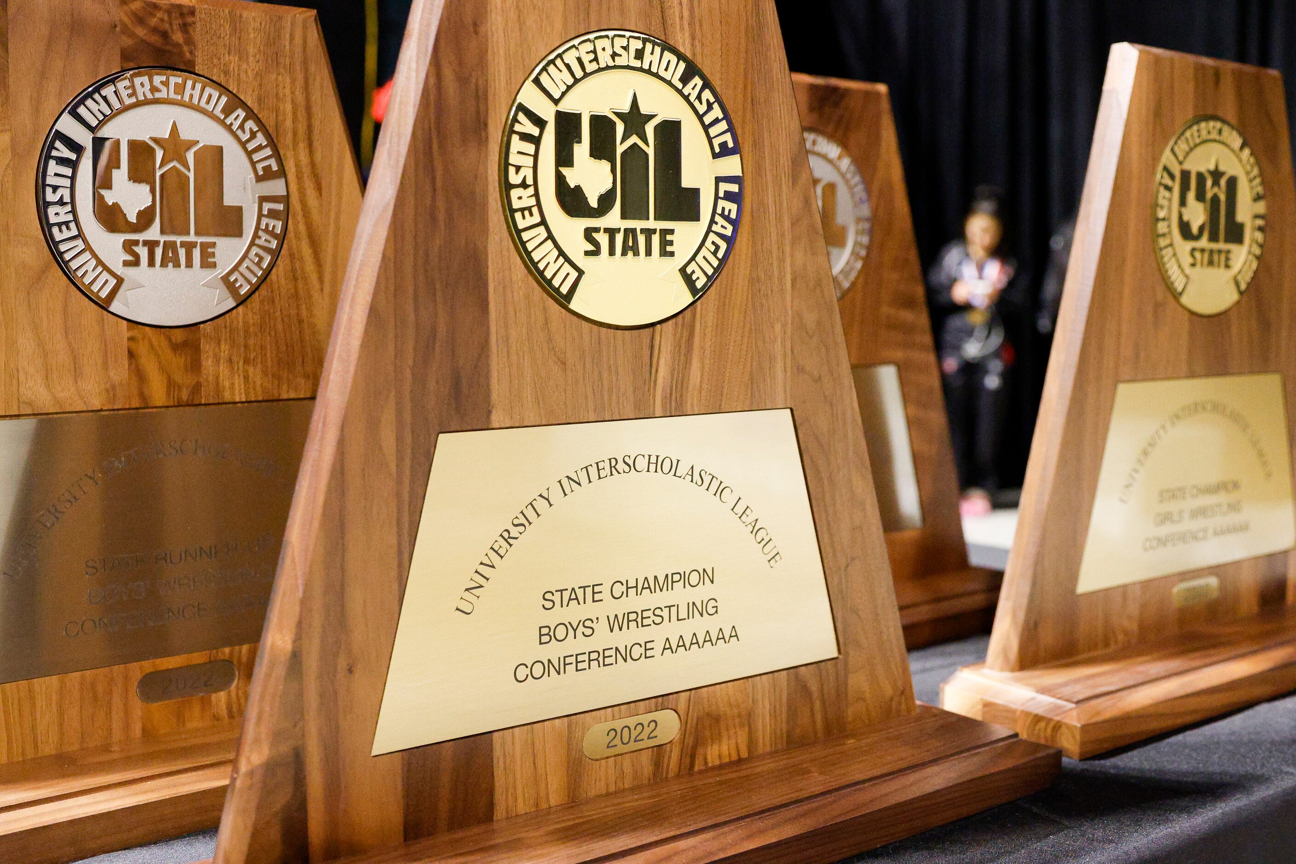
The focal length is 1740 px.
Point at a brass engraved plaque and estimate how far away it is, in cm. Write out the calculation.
Position in the image: (603, 572)
Endpoints: (397, 637), (809, 505)
Span in the image = √((809 − 397)² + (637 − 505)²) = 433 px
Physical span ≈ 19.6 cm
Depth = focal length × physical span / span in the image = 1740 × 19.6 / 433 = 78.8 cm
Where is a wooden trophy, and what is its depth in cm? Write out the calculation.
Position in the image: (893, 356)
Endpoints: (835, 80), (947, 636)
Span in the image = √((947 − 835)² + (636 − 80)²) = 567 px
Physical span ≈ 40.1 cm
Depth = focal length × physical span / span in the image = 1740 × 40.1 / 567 = 123.1 cm
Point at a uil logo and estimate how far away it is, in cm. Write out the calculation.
Position in the image: (622, 178)
Endpoints: (601, 30), (641, 325)
Span in the image = √((641 − 601)² + (325 − 30)²) = 298 px
Physical span ≈ 13.5 cm
Depth = focal length × physical span / span in the image = 1740 × 13.5 / 298 = 78.8 cm
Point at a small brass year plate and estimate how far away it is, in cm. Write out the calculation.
Position in the image: (186, 682)
Endpoints: (135, 691), (237, 672)
Span in the image = √((237 − 135)² + (691 − 672)²) = 104 px
Physical span ≈ 5.3 cm
Depth = focal length × physical span / span in the image = 1740 × 5.3 / 104 = 88.7 cm
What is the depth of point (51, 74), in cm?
85.1
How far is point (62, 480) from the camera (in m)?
0.856
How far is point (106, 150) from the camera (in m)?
0.862
